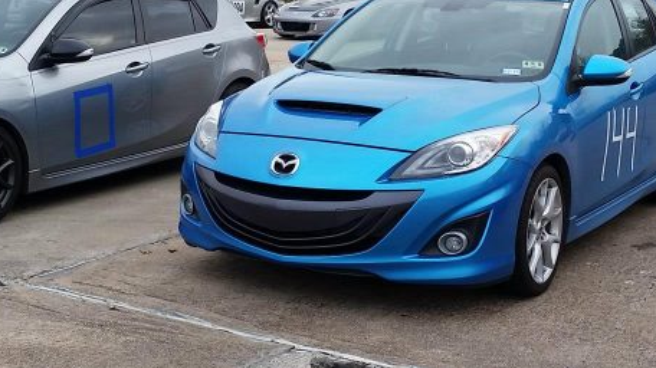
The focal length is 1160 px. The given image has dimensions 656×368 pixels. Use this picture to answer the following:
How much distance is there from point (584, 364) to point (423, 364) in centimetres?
68

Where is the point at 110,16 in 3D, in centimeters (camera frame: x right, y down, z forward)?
(-156, -120, 818)

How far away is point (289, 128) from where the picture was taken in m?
5.76

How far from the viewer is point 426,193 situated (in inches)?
210

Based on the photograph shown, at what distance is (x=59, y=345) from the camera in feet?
16.3

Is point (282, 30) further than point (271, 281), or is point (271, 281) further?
point (282, 30)

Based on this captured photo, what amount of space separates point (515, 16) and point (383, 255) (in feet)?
6.67

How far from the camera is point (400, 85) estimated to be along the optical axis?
618 centimetres

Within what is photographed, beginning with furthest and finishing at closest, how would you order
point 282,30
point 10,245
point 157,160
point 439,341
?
point 282,30 > point 157,160 > point 10,245 > point 439,341

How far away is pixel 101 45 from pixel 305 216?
10.6 feet

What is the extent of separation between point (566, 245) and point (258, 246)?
67.2 inches

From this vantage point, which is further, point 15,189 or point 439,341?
point 15,189

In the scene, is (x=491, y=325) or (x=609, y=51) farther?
(x=609, y=51)

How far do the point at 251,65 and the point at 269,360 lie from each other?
479 centimetres

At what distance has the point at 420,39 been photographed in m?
6.75

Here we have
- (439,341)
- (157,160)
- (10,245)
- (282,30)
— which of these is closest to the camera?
(439,341)

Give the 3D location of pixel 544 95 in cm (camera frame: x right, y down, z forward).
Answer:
(111, -46, 601)

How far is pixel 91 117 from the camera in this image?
7.82 m

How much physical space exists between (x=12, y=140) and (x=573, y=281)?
3.53 meters

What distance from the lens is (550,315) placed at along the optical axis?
5619 mm

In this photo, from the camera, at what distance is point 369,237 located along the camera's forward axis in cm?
537

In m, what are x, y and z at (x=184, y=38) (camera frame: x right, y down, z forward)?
(-1.09, -1.11, 8.75)

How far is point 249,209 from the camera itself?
18.3 feet
